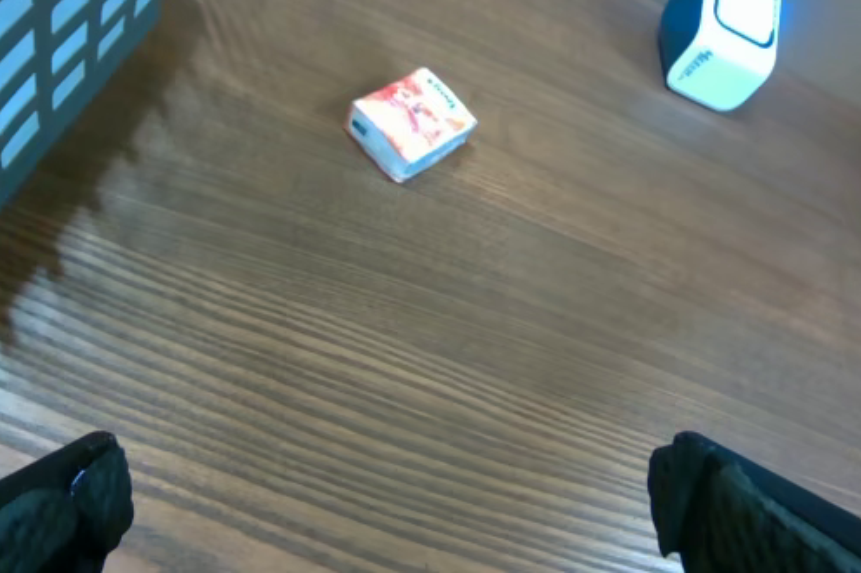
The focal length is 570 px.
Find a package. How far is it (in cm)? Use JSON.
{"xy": [410, 122], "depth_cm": 35.2}
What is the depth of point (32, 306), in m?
0.25
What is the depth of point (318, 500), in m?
0.25
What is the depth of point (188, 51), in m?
0.35
